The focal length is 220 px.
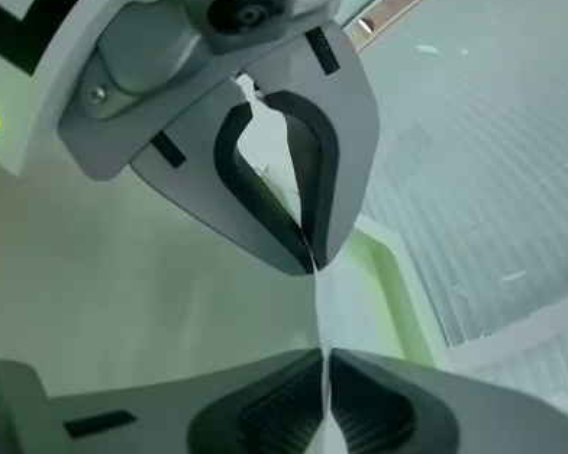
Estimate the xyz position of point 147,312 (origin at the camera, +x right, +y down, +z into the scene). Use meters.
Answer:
(-0.085, 0.050, 0.122)

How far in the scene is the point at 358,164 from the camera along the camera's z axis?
0.10 m

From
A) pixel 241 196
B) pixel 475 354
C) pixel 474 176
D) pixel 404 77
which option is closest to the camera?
pixel 241 196

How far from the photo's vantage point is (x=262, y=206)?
0.11 m

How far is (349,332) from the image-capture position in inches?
6.44

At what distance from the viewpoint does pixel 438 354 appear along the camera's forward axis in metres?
0.14

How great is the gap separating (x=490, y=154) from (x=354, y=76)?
0.30 metres

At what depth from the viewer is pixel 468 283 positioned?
0.19 m

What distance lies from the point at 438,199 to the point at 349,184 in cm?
25.4

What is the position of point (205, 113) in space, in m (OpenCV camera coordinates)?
(-0.034, -0.047, 0.088)

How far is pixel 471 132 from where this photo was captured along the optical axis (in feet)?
0.85

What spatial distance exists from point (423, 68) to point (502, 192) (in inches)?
15.91

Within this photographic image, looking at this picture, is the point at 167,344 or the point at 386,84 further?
the point at 386,84

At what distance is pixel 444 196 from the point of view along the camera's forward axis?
264mm

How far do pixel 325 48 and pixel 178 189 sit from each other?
89 millimetres

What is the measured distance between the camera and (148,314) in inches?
4.82

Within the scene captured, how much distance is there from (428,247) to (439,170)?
0.13 meters

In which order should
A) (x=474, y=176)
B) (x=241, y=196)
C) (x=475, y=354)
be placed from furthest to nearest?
(x=474, y=176)
(x=475, y=354)
(x=241, y=196)

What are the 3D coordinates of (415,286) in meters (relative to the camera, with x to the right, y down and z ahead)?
(0.135, 0.062, 0.196)

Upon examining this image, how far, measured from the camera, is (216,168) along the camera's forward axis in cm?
10.1

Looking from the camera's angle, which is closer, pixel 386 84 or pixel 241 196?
pixel 241 196

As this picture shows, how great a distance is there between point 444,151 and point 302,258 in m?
0.33

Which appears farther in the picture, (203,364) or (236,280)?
(236,280)
